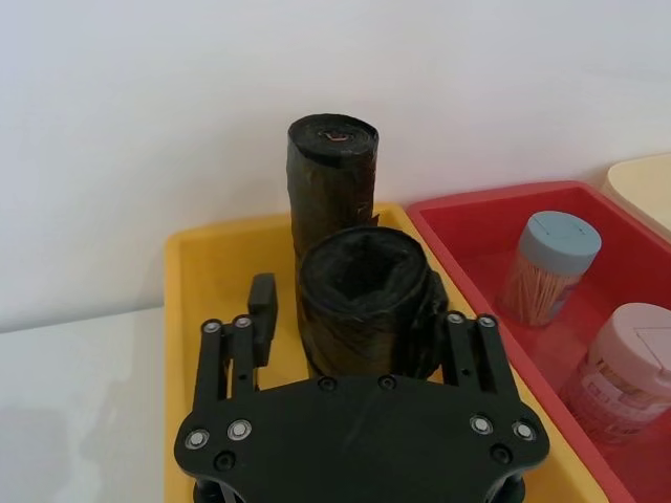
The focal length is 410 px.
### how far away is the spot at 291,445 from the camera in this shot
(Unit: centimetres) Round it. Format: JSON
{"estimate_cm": 10}

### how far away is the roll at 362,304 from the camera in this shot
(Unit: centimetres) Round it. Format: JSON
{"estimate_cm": 15}

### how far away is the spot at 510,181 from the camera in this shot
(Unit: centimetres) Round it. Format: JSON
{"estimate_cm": 39}

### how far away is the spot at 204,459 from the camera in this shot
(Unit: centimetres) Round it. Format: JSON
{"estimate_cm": 10}

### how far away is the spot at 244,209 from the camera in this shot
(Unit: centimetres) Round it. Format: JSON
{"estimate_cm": 33}

